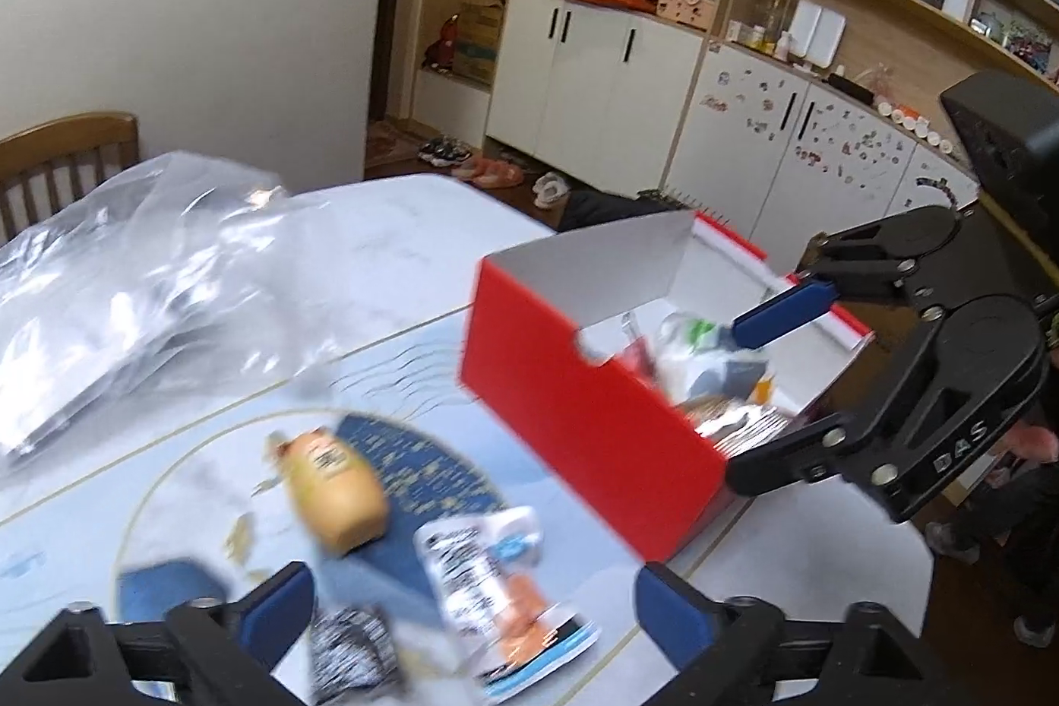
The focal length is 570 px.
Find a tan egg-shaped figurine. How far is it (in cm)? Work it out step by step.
Pixel: (336, 491)
Edges: (307, 432), (360, 544)
Apparent size = √((360 - 307)² + (544 - 432)²) = 124 px
Real size ≈ 7.0 cm
Depth = focal length × real size / apparent size = 570 × 7.0 / 124 = 32.2 cm
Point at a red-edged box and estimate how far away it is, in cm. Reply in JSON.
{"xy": [529, 375], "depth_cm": 35.7}
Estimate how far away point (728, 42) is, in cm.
148.0
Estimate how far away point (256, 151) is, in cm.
110.7
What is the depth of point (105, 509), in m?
0.301
